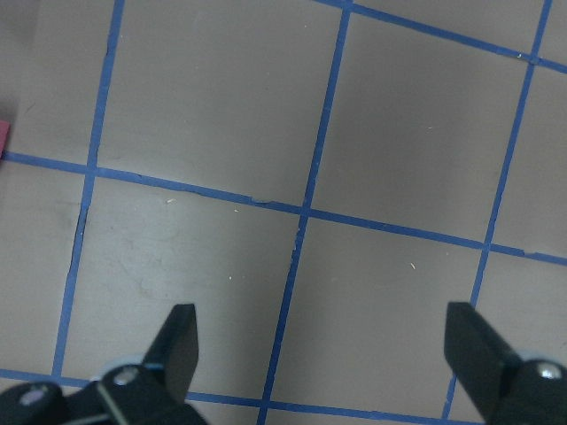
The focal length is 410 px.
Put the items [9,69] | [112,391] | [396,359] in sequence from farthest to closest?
[396,359], [9,69], [112,391]

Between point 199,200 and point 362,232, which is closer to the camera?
point 199,200

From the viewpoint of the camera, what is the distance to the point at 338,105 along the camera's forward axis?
1.555ft

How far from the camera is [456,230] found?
0.513 metres

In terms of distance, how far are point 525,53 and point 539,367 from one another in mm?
515

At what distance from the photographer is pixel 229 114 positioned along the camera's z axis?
0.456m

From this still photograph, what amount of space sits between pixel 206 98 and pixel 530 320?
0.494 metres

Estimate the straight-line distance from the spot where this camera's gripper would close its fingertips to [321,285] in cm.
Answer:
33.8

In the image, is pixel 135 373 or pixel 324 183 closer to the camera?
pixel 135 373

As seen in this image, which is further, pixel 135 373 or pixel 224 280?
pixel 224 280

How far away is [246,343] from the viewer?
486mm

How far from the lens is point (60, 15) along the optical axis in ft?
1.379

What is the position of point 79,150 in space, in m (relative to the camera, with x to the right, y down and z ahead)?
(-0.223, -0.064, 0.436)

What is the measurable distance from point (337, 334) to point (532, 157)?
32.8cm

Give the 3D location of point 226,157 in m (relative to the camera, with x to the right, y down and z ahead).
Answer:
(-0.071, -0.060, 0.461)

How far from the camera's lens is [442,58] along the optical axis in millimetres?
487

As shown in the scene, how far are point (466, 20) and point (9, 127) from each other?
51.9 cm

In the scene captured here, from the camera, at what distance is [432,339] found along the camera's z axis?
1.715ft

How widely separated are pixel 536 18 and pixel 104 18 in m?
0.498

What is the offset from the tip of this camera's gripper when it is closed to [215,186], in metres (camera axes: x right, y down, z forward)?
(-0.095, -0.066, 0.303)

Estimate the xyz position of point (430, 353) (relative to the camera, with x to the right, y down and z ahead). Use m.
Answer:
(0.177, 0.181, 0.524)

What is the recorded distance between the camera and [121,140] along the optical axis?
0.442 metres

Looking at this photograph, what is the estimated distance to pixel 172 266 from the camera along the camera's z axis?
0.463 meters

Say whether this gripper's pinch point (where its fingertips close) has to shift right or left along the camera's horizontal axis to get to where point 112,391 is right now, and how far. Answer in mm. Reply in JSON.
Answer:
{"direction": "left", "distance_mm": 52}

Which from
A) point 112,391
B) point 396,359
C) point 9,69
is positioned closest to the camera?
point 112,391

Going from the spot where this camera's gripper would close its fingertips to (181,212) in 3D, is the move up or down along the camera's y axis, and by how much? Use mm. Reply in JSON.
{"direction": "up", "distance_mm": 37}

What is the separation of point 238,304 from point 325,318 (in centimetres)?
10.6
